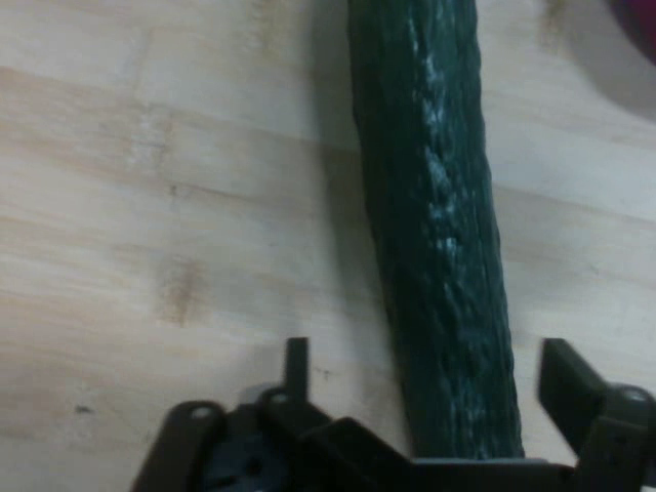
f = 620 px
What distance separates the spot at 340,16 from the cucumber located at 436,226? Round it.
8cm
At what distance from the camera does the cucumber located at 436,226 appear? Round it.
17cm
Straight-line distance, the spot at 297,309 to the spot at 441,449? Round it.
6cm
